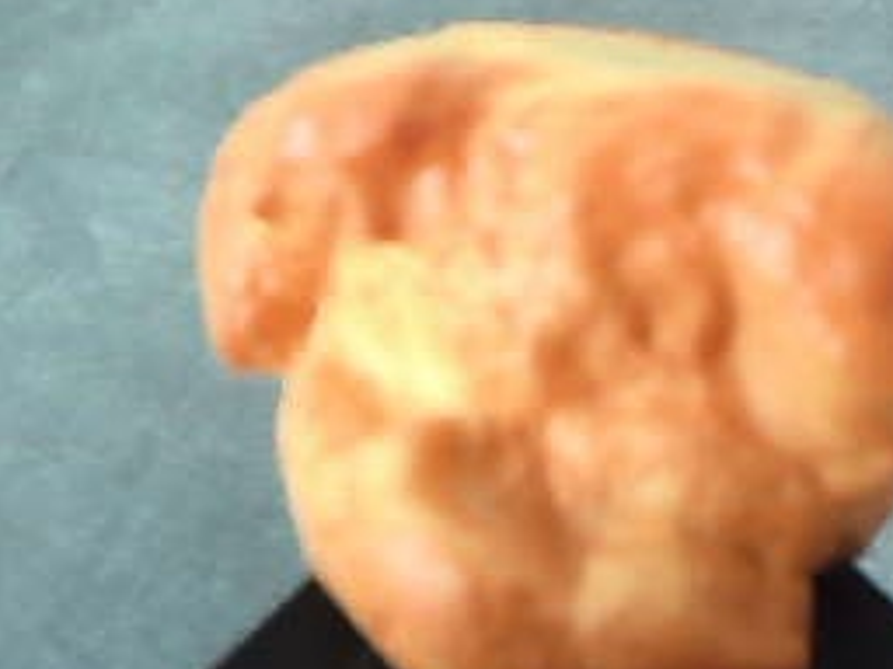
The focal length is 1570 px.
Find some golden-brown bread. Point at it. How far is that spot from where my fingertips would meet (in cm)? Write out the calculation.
Where the fingertips would meet: pixel (592, 529), depth ≈ 12.3 cm
Golden-brown bread: pixel (626, 311), depth ≈ 8.5 cm
Ahead = object depth − fingertip depth = 8.5 − 12.3 = -3.8 cm
Right of the fingertips ≈ 0.2 cm
Down from the fingertips ≈ -2.1 cm
Total distance = √(ahead² + right² + down²) = √((-3.8)² + 0.2² + (-2.1)²) = 4.3 cm
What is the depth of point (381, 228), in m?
0.09
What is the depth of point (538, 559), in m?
0.08
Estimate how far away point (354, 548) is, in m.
0.08
